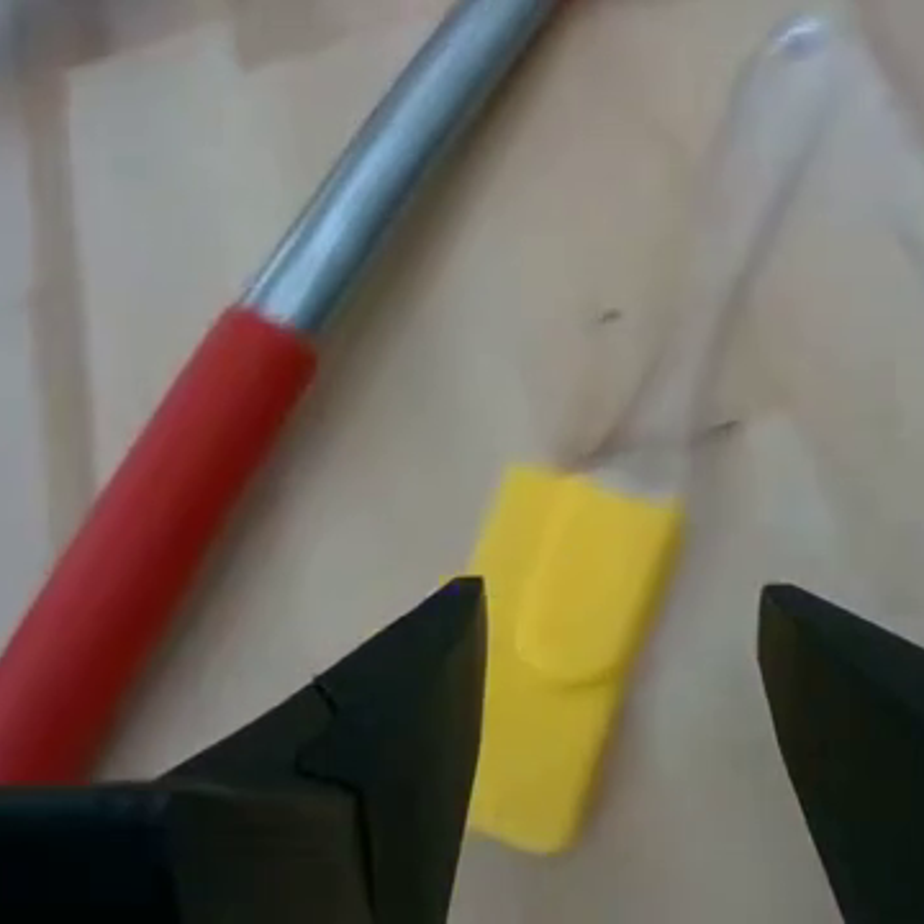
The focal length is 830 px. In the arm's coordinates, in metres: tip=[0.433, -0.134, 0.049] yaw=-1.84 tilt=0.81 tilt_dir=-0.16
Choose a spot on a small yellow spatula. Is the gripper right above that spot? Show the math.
Small yellow spatula: at (568, 653)
Spot straight below the gripper: (631, 668)
Error right in the image ≈ -0.010 m
Error up in the image ≈ 0.002 m
Image right, in the arm's axes = (cos(yaw), sin(yaw)) = (cos(-1.84), sin(-1.84)) = (-0.266, -0.964)
Image up, in the arm's axes = (-sin(yaw), cos(yaw)) = (0.964, -0.266)
Move = error right · image right + error up · image up = -0.010 · (-0.266, -0.964) + 0.002 · (0.964, -0.266) = (0.005, 0.009) m
New position = tip + move = (0.433, -0.134) + (0.005, 0.009) = (0.438, -0.125) m
Length of the move = √(0.005² + 0.009²) = 0.010 m
Lined up (within 0.02 m)? 0.010 < 0.02, so yes
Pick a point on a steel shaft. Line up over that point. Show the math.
Steel shaft: at (386, 168)
Spot straight below the gripper: (631, 668)
Error right in the image ≈ -0.046 m
Error up in the image ≈ 0.097 m
Image right, in the arm's axes = (cos(yaw), sin(yaw)) = (cos(-1.84), sin(-1.84)) = (-0.266, -0.964)
Image up, in the arm's axes = (-sin(yaw), cos(yaw)) = (0.964, -0.266)
Move = error right · image right + error up · image up = -0.046 · (-0.266, -0.964) + 0.097 · (0.964, -0.266) = (0.106, 0.019) m
New position = tip + move = (0.433, -0.134) + (0.106, 0.019) = (0.539, -0.115) m
Length of the move = √(0.106² + 0.019²) = 0.108 m
Lined up already (within 0.02 m)? 0.108 ≥ 0.02, so no
